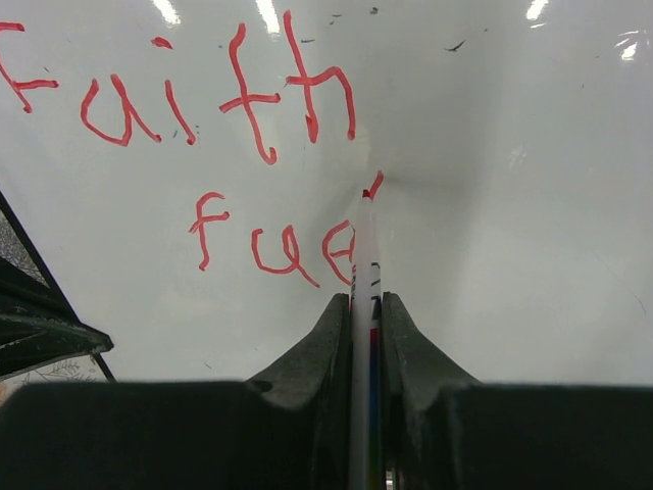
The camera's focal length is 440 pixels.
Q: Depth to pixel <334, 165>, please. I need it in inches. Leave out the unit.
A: 7.5
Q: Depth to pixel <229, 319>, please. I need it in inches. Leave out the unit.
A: 10.5
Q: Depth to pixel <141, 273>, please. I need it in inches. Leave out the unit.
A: 10.0
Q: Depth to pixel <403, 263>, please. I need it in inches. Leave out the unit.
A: 8.6
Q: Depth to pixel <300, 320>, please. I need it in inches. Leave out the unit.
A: 10.2
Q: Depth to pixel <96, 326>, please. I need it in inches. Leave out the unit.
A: 11.5
